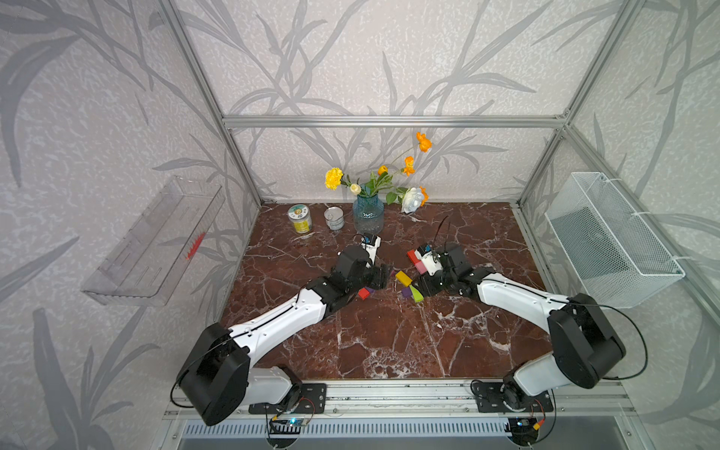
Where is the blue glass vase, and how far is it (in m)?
(369, 212), 1.038 m
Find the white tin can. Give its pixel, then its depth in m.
(333, 215), 1.107 m
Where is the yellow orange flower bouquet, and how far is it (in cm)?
(411, 199), 85.1 cm
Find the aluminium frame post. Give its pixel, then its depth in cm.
(241, 165), 108.0 cm
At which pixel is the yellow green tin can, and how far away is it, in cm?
(300, 215), 107.0 cm
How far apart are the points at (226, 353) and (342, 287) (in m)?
0.251
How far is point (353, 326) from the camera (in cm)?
88.0
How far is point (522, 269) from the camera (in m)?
1.020
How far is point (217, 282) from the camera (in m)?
0.971
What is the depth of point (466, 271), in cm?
71.0
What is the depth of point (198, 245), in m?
0.696
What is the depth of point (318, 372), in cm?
80.1
